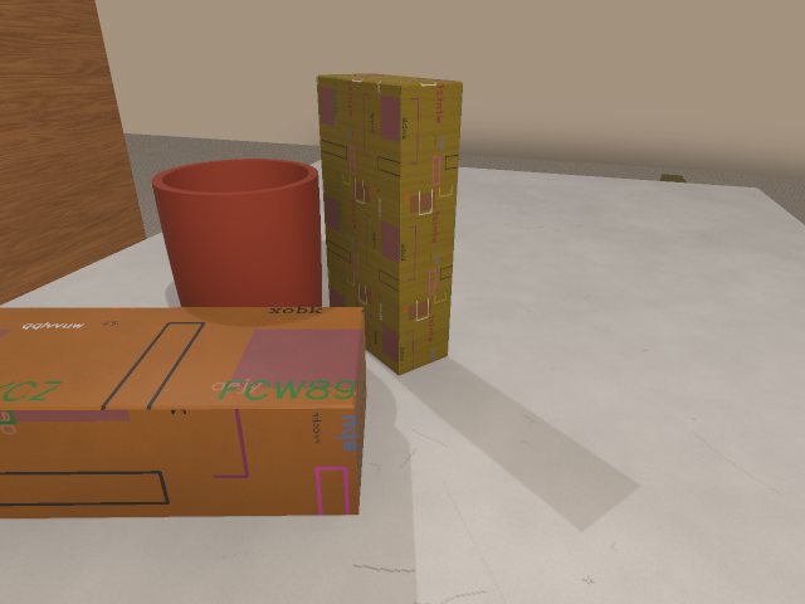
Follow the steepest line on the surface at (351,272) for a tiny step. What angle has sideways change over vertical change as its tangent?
0°.
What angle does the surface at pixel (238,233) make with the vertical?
1°.
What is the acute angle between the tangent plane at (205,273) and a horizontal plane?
88°.
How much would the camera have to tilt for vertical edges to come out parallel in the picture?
26°.
